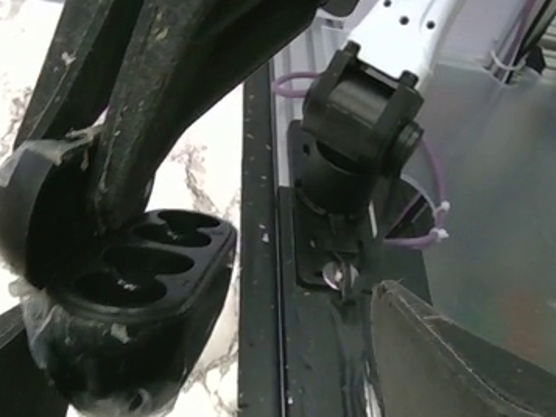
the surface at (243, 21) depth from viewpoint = 14 cm
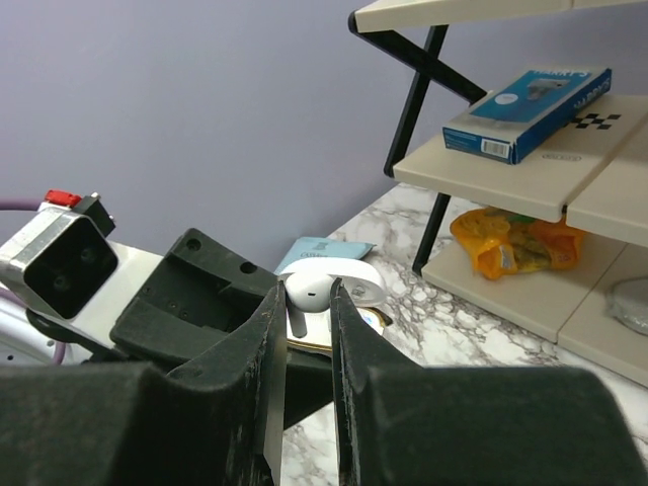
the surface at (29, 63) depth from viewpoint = 54 cm
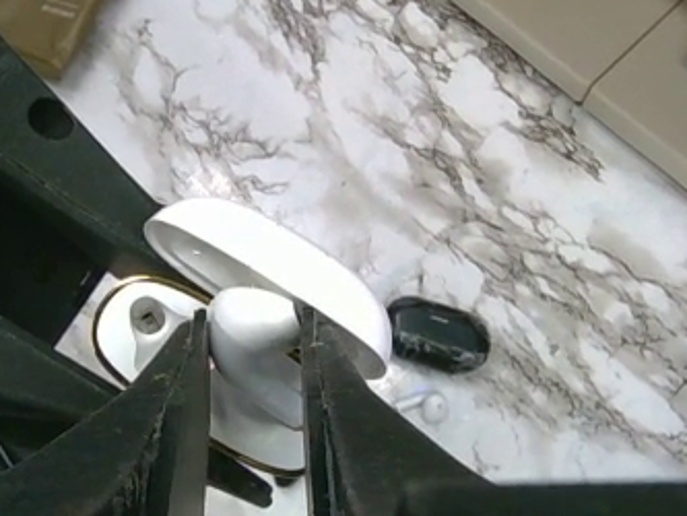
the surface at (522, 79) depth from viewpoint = 57 cm
